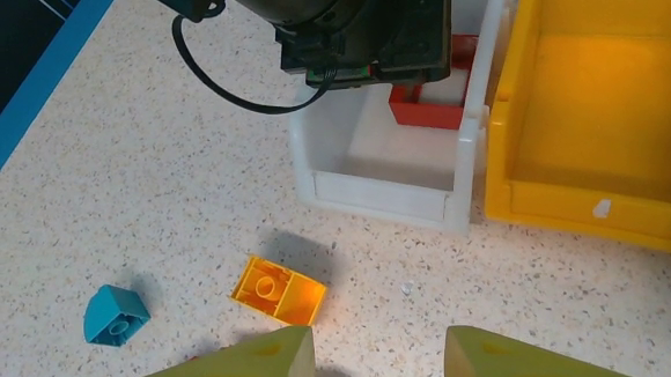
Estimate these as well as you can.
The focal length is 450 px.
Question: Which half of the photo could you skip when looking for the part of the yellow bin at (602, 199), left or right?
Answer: left

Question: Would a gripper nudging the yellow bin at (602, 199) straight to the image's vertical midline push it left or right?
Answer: left

